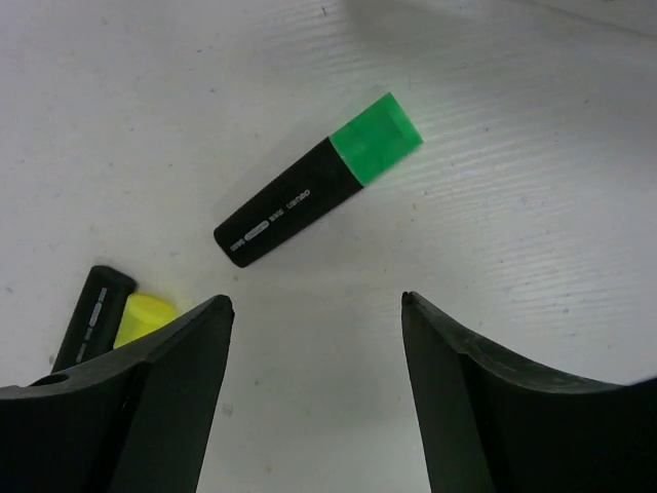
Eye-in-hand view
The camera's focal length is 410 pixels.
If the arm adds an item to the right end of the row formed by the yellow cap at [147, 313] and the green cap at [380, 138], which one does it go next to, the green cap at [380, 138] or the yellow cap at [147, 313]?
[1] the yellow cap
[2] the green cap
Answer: 2
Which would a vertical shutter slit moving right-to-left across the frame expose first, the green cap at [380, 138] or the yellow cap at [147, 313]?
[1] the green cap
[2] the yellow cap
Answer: 1
